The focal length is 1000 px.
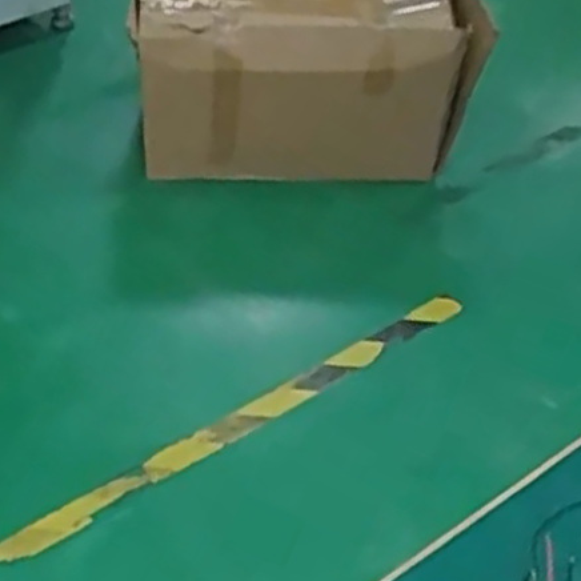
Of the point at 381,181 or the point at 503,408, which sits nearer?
the point at 503,408

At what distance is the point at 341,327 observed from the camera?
1499 mm

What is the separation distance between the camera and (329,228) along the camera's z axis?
1.666 m

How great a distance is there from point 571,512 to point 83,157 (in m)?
1.653

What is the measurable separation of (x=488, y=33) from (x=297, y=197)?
0.397 metres

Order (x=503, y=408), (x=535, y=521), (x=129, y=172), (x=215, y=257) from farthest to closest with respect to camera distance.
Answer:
1. (x=129, y=172)
2. (x=215, y=257)
3. (x=503, y=408)
4. (x=535, y=521)

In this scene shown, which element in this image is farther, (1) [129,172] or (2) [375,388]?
(1) [129,172]

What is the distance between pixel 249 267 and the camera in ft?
5.291

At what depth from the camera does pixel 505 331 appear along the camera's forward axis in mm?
1413

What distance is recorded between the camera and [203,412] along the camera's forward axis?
1360mm

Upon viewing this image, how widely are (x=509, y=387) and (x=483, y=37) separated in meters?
0.607

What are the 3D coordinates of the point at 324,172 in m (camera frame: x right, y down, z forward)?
(0.055, -0.197, 1.691)

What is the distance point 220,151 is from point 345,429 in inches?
22.09

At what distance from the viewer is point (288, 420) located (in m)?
1.344

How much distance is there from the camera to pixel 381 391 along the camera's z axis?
1381 millimetres

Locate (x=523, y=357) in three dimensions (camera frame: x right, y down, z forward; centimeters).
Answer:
(31.2, 9.2, 137.6)

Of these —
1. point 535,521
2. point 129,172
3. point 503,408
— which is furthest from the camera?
point 129,172

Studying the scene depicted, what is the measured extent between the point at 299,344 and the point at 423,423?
0.232 meters

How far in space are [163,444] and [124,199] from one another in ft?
1.946

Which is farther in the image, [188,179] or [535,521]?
[188,179]

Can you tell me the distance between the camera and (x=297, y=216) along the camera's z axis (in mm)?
1673

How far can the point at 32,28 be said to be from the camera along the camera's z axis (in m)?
2.139

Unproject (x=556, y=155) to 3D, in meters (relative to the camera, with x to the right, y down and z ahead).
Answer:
(0.489, -0.249, 1.907)
